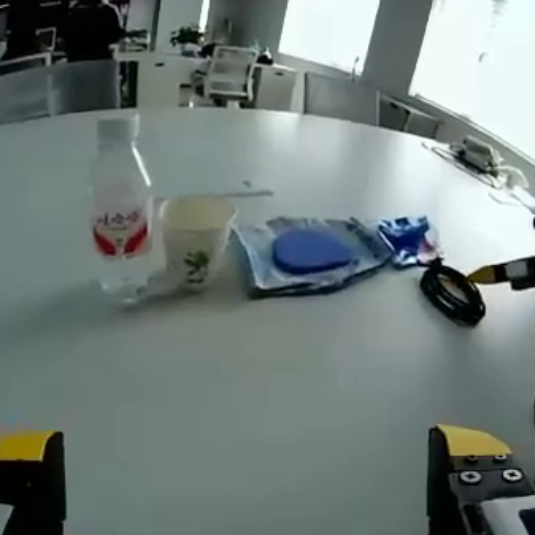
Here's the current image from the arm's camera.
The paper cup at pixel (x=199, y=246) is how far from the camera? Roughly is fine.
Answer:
0.30 m
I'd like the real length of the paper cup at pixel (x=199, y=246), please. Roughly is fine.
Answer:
0.09 m
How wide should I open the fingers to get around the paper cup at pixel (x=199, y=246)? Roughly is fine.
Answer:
0.06 m
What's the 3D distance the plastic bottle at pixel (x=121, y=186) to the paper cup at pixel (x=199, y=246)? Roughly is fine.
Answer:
0.09 m
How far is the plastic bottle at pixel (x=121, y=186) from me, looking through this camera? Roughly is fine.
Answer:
0.23 m
